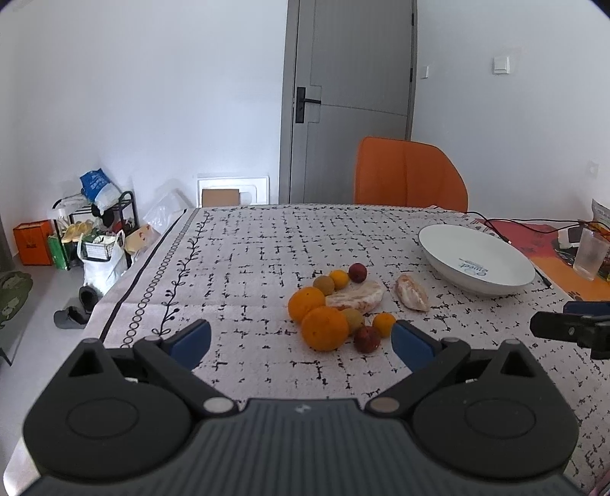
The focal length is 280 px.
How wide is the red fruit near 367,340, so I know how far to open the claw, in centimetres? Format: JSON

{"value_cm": 2.4}

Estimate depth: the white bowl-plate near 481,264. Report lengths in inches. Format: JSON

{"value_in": 15.9}

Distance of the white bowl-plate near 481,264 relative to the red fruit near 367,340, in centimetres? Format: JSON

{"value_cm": 29.4}

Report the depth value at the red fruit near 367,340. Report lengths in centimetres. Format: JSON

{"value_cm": 24.3}

